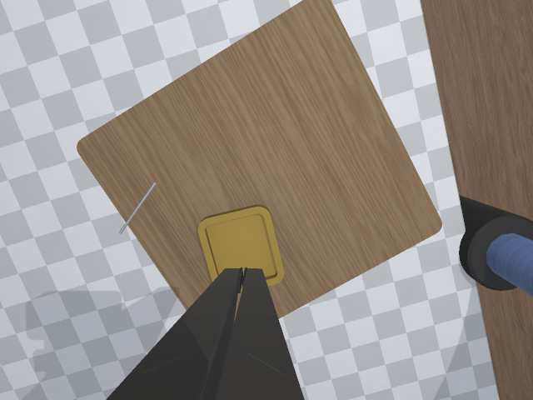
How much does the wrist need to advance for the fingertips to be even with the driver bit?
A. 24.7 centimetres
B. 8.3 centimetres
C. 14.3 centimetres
A. 24.7 centimetres

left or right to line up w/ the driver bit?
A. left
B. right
A. left

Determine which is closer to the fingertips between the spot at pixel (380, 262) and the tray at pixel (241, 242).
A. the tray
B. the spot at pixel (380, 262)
A. the tray

